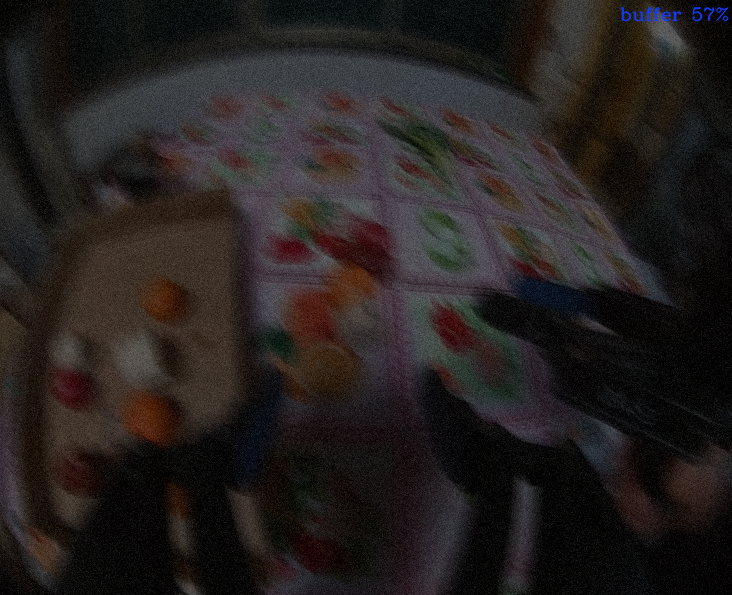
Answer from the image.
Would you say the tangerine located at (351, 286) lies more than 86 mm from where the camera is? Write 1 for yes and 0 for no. 1
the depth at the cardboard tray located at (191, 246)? 230 mm
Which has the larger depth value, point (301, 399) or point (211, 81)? Point (211, 81)
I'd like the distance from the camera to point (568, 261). 291 mm
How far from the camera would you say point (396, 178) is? 329 mm
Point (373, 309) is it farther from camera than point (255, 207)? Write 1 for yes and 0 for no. 0
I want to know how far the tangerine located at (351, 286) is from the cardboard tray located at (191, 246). 158 mm
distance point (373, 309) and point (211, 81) 1406 mm
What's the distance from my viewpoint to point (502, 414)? 178 mm
